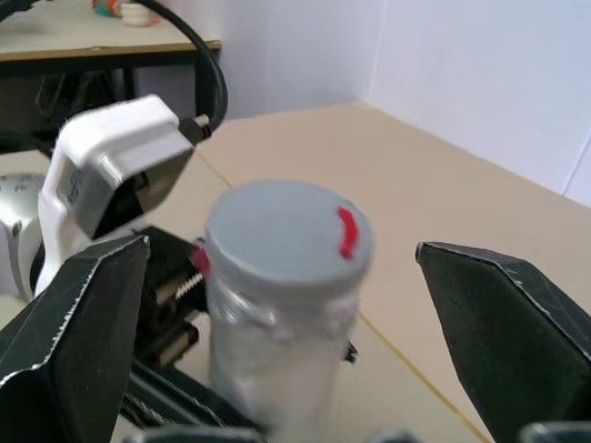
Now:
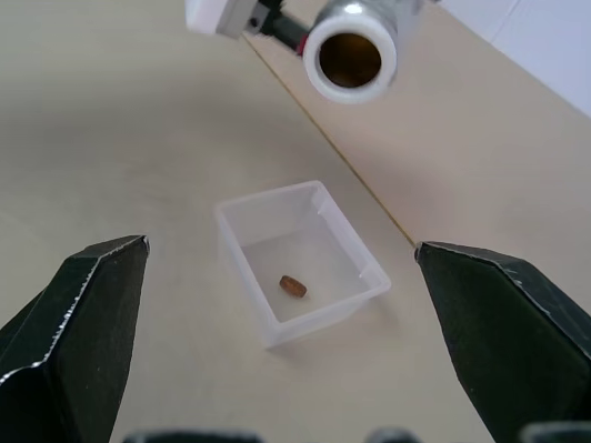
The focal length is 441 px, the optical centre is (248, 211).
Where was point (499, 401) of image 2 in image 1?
on the gripper
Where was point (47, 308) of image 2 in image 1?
on the gripper
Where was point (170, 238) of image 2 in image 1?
out of view
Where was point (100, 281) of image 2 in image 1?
on the gripper
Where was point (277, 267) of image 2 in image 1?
out of view
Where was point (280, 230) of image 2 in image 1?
out of view
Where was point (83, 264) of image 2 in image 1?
on the gripper
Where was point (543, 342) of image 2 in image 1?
on the gripper
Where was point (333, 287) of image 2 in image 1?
out of view
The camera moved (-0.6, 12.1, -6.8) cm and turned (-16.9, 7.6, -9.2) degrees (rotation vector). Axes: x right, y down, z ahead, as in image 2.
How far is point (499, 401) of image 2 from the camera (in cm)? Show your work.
Same point in image 1: it moves with the camera, so can't triangulate
Depth: about 7.4 cm
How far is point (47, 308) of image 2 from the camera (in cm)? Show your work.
Same point in image 1: it moves with the camera, so can't triangulate
Depth: about 6.5 cm
